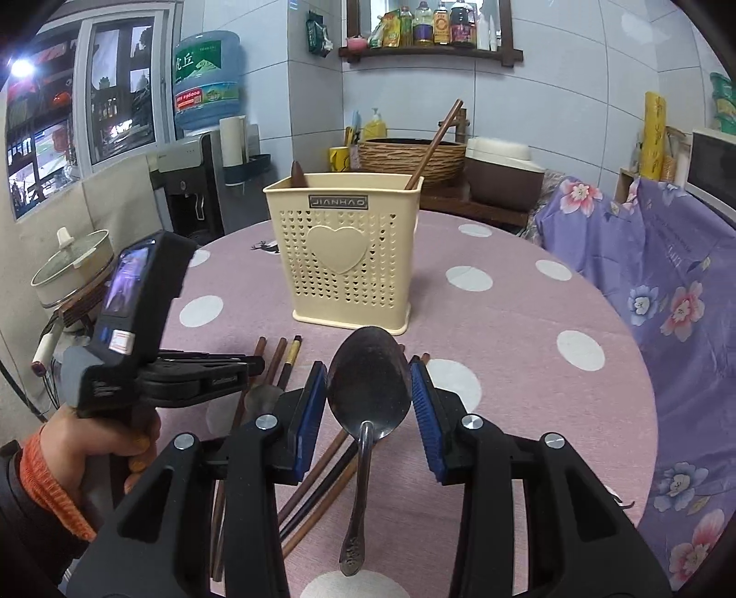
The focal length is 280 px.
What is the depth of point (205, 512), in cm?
4.9
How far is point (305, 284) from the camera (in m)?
0.293
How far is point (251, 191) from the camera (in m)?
0.964
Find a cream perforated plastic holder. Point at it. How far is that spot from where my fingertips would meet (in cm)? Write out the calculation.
Where the fingertips would meet: pixel (370, 374), depth ≈ 12.9 cm
Cream perforated plastic holder: pixel (343, 258), depth ≈ 25.8 cm
Forward = object depth - fingertip depth = 25.8 - 12.9 = 12.9 cm
Right of the fingertips ≈ -2.4 cm
Down from the fingertips ≈ -7.2 cm
Distance = √(forward² + right² + down²) = √(12.9² + (-2.4)² + (-7.2)²) = 15.0 cm
